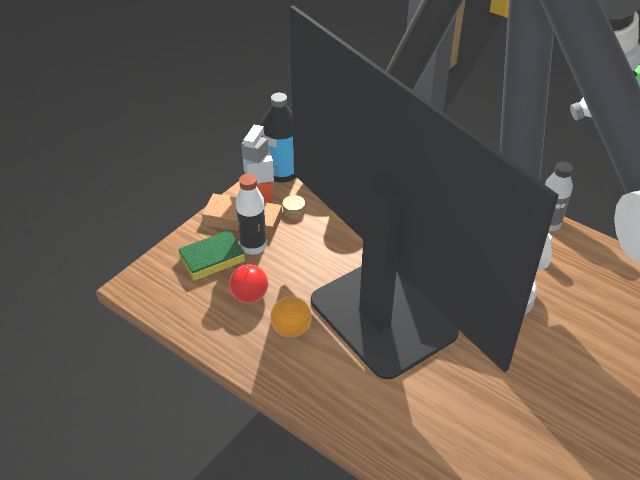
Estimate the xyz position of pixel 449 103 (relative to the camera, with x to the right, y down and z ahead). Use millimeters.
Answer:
(504, -531, 3027)

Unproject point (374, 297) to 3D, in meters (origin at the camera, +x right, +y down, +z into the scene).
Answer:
(0.087, 0.092, 1.243)

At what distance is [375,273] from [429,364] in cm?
17.7

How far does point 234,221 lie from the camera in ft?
4.753

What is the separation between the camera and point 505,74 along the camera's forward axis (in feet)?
3.655

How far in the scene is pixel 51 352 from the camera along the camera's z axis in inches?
85.14

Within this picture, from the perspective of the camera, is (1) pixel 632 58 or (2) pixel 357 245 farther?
(2) pixel 357 245

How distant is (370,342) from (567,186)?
46.7 cm

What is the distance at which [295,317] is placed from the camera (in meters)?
1.243

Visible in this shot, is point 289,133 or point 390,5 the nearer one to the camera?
point 289,133

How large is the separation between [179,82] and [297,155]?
1941 millimetres

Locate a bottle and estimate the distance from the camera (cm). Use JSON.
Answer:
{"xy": [250, 216], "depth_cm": 135.5}

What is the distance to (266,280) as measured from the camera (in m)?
1.317

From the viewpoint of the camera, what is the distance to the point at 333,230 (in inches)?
57.75

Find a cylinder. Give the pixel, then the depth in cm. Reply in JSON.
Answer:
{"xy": [293, 207], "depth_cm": 147.9}

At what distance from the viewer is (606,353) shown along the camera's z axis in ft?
4.140

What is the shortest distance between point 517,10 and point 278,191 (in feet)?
2.112

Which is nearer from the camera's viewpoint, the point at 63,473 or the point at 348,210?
the point at 348,210

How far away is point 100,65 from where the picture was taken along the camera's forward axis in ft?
10.557
